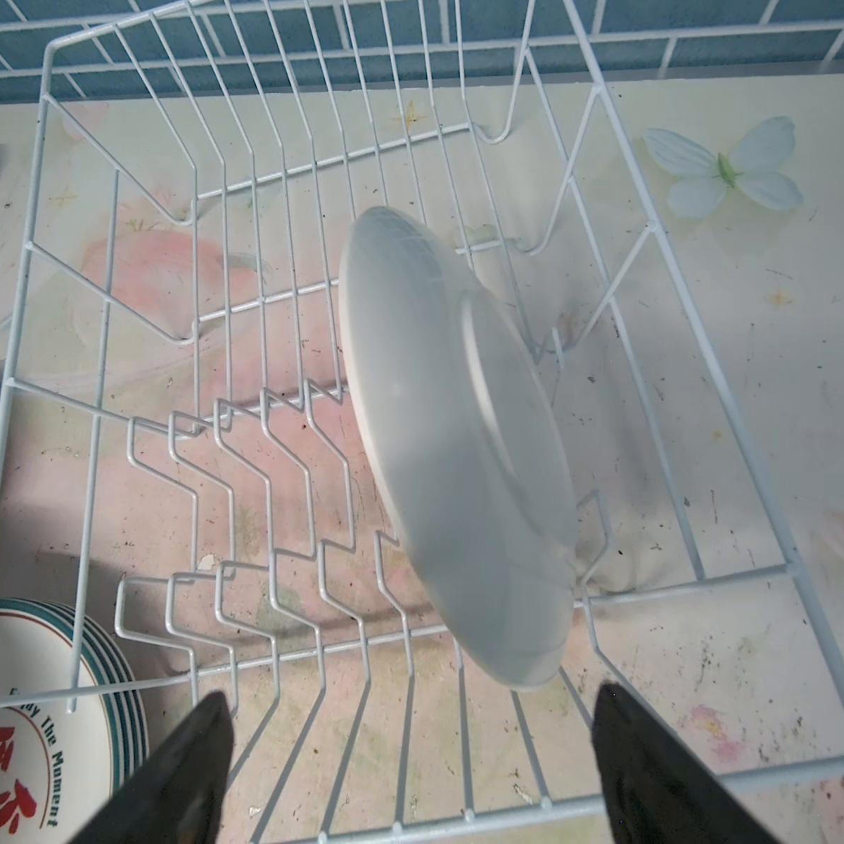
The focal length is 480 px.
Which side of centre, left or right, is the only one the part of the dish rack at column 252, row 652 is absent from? right
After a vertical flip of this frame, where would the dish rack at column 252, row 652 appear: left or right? left
